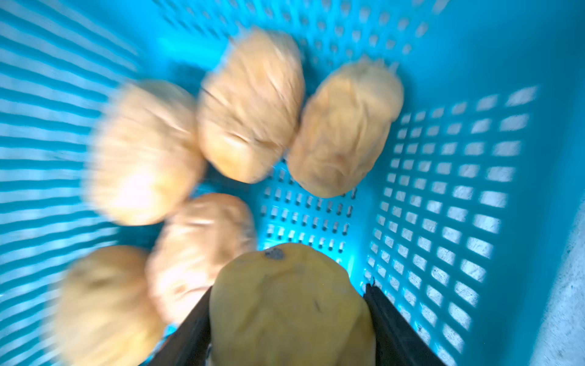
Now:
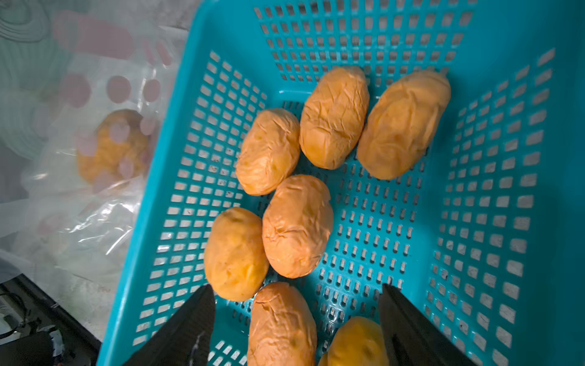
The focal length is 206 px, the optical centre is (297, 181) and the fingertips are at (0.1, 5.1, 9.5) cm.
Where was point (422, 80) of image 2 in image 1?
[376, 85]
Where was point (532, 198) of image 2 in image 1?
[488, 248]
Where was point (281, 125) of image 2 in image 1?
[169, 121]
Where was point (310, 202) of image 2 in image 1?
[223, 242]
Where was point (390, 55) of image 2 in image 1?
[335, 26]
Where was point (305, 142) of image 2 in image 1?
[210, 149]
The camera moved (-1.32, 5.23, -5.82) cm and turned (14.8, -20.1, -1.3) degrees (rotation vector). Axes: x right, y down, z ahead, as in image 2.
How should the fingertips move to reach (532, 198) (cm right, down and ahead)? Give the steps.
Same point in image 1: (488, 248)
Lens distortion: small
With the camera's turn undone = (488, 248) rotated by (-14.8, 20.1, 1.3) degrees = (777, 403)
Parallax in x = 777 - 532 = 245 px
Pixels from centre = 777 - 297 = 480 px
Depth = (focal length * move right - pixels from centre * move ahead) / parallax = (206 * (-1.32) - 480 * (-5.82)) / 245 = (-271.92 - (-2793.6)) / 245 = 2521.68 / 245 = 10.3 cm
Right of the camera = (x - centre x) * depth / focal length = (532 - 297) * 10.3 / 206 = 11.8 cm
Down from the camera = (y - centre y) * depth / focal length = (198 - 181) * 10.3 / 206 = 0.9 cm
Offset = (right, down, depth) - fingertips = (11.8, 0.9, 10.3) - (0.1, 5.1, 9.5) = (11.7, -4.2, 0.8) cm
Is that point where the fingertips would close? no
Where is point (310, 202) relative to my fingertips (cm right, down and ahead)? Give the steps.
Same point in image 1: (223, 242)
Lens distortion: small
With the camera's turn undone = (223, 242) rotated by (-14.8, 20.1, 1.3) degrees = (293, 299)
Parallax in y = 299 - 202 = 97 px
Pixels from centre = 299 - 181 = 118 px
Depth = (focal length * move down - pixels from centre * move ahead) / parallax = (206 * 5.23 - 118 * (-5.82)) / 97 = (1077.38 - (-686.76)) / 97 = 1764.14 / 97 = 18.2 cm
Right of the camera = (x - centre x) * depth / focal length = (310 - 297) * 18.2 / 206 = 1.1 cm
Down from the camera = (y - centre y) * depth / focal length = (202 - 181) * 18.2 / 206 = 1.9 cm
Offset = (right, down, depth) - fingertips = (1.1, 1.9, 18.2) - (0.1, 5.1, 9.5) = (1.0, -3.2, 8.7) cm
Is that point where the fingertips would close? no
